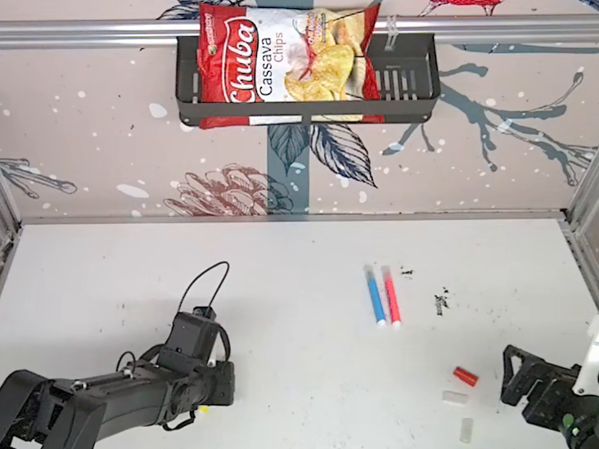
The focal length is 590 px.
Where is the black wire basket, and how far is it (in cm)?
(408, 68), 96.1 cm
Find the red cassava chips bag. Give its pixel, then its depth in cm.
(249, 52), 88.8 cm
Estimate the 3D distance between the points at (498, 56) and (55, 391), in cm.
88.6
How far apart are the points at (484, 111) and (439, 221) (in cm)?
26.8
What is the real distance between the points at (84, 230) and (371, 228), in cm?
60.2
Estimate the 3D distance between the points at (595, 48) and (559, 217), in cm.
37.4
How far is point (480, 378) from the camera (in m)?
0.989
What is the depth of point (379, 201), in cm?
125.5
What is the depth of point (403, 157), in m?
1.181
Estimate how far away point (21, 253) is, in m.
1.221
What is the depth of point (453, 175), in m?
1.207
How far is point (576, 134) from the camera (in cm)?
112.8
